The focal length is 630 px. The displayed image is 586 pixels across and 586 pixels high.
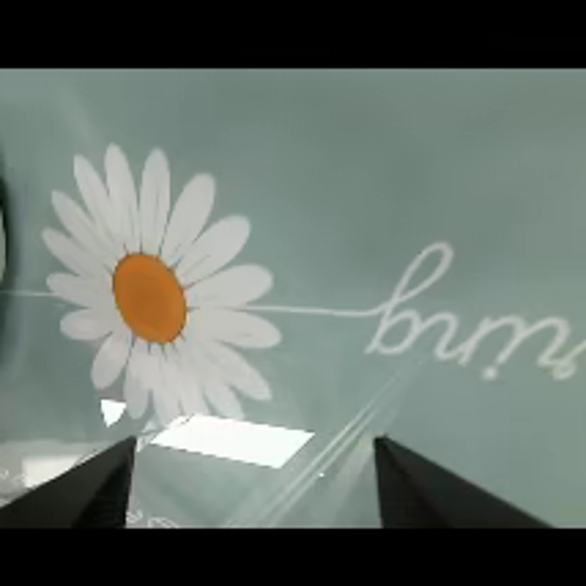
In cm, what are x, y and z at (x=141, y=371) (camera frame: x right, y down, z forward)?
(-6.9, 3.5, 27.9)

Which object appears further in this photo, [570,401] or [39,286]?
[39,286]

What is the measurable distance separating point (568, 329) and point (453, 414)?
4.6cm

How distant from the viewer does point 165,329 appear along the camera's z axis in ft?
0.86

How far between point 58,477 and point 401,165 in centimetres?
13.0

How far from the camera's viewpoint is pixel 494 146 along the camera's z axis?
0.585 ft

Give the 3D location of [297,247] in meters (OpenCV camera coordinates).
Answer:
(0.001, -0.016, 0.219)

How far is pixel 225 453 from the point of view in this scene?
0.27 meters

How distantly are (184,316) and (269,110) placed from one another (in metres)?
0.09

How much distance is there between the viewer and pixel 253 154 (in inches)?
8.51

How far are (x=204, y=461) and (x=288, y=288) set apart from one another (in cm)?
10.0

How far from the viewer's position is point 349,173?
0.20 meters

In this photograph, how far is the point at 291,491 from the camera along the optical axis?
10.05 inches

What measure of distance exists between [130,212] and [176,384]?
7.6 cm

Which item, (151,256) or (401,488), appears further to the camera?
(151,256)

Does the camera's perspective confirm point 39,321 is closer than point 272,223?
No

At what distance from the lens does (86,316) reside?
0.29 m

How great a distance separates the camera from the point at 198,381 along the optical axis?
0.26 meters

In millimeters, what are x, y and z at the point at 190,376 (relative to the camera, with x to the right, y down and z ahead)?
(-44, 36, 264)

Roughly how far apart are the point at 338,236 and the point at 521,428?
83mm

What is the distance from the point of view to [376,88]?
0.19 meters
